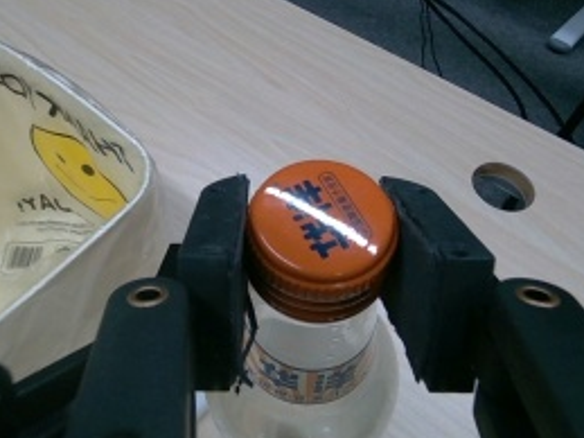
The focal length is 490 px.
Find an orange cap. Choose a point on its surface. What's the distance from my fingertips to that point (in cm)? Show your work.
Where the fingertips would meet: pixel (310, 211), depth ≈ 11.2 cm
Orange cap: pixel (321, 226), depth ≈ 8.7 cm
Forward = object depth − fingertip depth = 8.7 − 11.2 = -2.5 cm
Right of the fingertips ≈ 0.0 cm
Down from the fingertips ≈ 0.1 cm
Distance = √(forward² + right² + down²) = √((-2.5)² + 0.0² + 0.1²) = 2.5 cm
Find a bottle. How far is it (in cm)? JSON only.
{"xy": [323, 323], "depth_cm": 8.7}
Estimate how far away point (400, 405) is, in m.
0.290
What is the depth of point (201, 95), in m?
0.449
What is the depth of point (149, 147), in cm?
40.9
